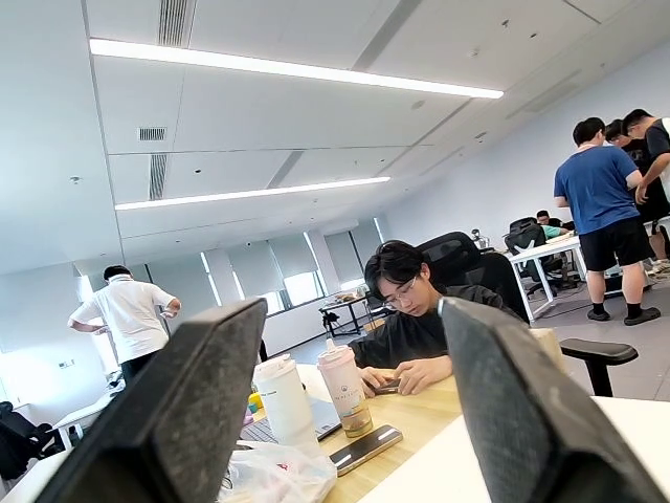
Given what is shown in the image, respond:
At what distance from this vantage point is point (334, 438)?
67.2 cm

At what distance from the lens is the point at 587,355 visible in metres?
0.818

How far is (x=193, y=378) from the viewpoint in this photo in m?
0.064

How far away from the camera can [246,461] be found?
1.647 ft

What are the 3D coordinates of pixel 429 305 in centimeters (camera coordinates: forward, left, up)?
(95.9, -25.6, -8.9)

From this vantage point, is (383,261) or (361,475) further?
(383,261)

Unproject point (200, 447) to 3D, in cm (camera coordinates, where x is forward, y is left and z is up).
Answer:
(6.6, 3.0, -3.6)

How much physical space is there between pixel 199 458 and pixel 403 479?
48.0cm

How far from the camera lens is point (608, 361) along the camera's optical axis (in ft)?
2.586

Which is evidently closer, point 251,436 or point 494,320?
point 494,320

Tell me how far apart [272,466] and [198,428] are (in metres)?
0.508

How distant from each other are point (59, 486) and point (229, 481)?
55.5 cm

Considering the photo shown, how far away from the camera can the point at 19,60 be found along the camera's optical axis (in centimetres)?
163.6

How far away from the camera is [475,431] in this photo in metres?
0.074

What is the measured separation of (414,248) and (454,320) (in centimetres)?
86.3

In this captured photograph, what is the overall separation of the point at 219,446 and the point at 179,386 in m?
0.021

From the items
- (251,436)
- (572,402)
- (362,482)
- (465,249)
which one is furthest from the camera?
(465,249)

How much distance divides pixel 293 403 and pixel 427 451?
266 millimetres

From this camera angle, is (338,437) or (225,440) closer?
(225,440)

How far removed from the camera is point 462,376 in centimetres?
7.9

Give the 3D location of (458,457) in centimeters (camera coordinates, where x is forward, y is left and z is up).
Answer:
(46.7, -16.5, -26.6)

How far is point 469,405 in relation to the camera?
0.076 metres

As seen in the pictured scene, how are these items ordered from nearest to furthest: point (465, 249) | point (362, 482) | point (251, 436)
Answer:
point (362, 482) → point (251, 436) → point (465, 249)
